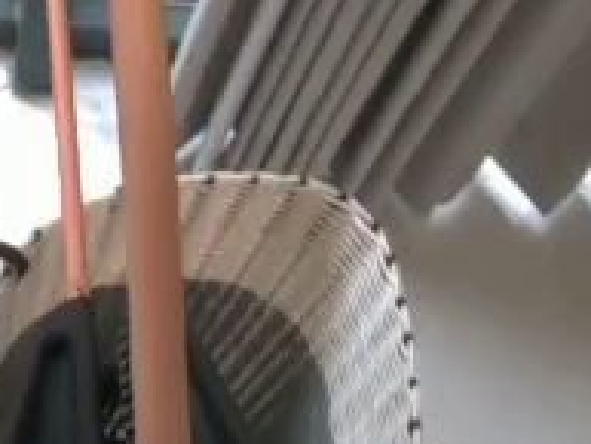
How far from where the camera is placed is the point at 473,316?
1.55 metres

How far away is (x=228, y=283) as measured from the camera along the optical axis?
106.7cm

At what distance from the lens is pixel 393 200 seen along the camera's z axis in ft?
5.26

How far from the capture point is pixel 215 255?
1031 mm

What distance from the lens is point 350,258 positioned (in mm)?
1001

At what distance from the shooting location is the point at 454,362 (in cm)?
150.2

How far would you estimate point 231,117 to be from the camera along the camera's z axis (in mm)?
1359

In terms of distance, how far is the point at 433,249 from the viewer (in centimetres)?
158.8

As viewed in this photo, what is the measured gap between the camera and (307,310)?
105.5 centimetres
